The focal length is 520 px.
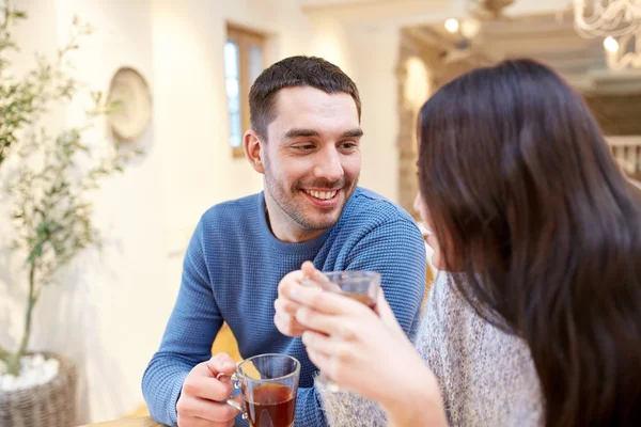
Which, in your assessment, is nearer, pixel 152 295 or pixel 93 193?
pixel 93 193

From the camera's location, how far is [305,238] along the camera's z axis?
1312mm

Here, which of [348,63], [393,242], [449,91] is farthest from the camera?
[348,63]

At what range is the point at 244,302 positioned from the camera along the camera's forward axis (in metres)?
1.32

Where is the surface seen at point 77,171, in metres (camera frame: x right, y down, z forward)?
(-1.18, -0.20, 2.52)

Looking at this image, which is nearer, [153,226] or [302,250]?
[302,250]

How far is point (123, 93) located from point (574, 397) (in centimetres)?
272

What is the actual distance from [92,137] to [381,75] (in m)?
3.85

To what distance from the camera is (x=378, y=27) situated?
18.2 feet

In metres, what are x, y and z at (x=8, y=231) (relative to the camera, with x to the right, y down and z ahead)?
(-1.48, 0.08, 2.46)

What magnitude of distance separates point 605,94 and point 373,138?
6286 millimetres

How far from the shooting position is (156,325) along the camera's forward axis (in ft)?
10.5

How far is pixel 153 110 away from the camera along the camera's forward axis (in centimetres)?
315

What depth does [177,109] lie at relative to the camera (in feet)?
11.3

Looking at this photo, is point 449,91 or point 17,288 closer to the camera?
point 449,91

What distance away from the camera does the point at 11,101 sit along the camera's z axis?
2.24 meters

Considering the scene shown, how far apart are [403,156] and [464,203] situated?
5.53 meters

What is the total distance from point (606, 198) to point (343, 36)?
5.02m

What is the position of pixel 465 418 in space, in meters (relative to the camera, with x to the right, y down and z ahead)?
(0.27, 0.38, 0.97)

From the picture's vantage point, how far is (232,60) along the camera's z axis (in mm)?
4191

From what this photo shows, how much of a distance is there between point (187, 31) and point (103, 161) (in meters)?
1.32

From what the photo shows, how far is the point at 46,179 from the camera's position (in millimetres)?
2324

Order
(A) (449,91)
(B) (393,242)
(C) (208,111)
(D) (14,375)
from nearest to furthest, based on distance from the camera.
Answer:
(A) (449,91) < (B) (393,242) < (D) (14,375) < (C) (208,111)
